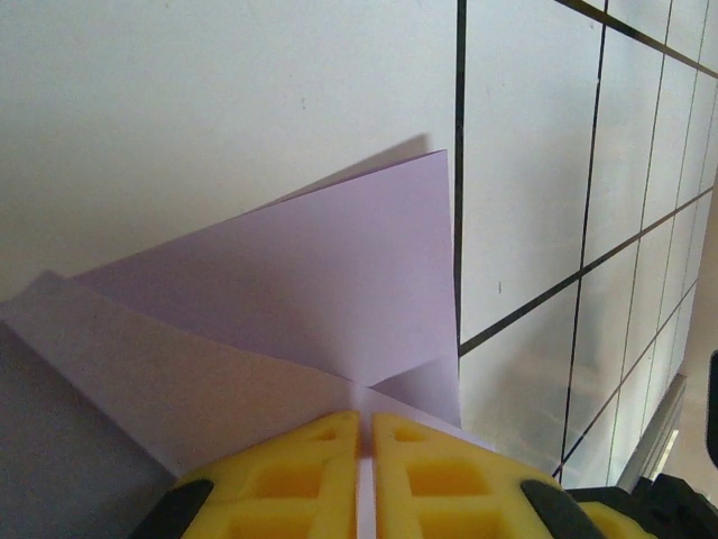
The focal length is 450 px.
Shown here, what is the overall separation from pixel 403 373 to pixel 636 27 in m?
0.195

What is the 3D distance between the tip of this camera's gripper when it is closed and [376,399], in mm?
10

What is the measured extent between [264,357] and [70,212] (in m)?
0.038

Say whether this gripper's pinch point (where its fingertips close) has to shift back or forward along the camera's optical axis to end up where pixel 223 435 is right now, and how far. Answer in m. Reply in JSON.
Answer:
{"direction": "back", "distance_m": 0.020}

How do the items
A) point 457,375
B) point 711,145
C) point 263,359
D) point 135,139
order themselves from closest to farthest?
1. point 135,139
2. point 263,359
3. point 457,375
4. point 711,145

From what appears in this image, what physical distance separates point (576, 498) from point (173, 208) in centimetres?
16.0

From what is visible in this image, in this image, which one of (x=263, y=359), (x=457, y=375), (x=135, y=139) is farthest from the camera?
(x=457, y=375)

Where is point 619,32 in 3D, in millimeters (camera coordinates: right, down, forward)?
(108, -99, 180)

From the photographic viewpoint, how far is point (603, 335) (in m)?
0.237

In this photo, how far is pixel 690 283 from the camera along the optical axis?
45.7cm

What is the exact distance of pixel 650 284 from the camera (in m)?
0.306

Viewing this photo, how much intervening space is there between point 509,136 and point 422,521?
107 millimetres

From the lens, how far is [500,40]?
11.6 cm

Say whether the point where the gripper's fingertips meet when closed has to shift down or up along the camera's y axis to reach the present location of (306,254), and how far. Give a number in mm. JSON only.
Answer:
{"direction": "up", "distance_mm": 37}

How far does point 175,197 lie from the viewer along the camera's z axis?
0.062 m

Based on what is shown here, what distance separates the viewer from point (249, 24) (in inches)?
2.58

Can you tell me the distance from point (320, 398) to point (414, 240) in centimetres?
4.1

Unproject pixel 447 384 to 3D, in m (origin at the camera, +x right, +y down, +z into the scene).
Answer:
(0.025, 0.031, 0.124)

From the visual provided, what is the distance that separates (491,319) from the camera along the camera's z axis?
13.8 cm

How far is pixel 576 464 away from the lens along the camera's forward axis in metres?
0.241

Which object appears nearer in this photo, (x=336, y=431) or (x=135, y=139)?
(x=135, y=139)

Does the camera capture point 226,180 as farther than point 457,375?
No

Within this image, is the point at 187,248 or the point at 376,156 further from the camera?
the point at 376,156

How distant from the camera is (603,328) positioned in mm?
235

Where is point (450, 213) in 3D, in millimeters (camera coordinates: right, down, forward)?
(24, -15, 112)

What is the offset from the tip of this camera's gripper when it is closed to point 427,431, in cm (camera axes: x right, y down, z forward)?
(1.2, -0.5, -1.3)

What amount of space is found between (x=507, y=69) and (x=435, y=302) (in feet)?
0.220
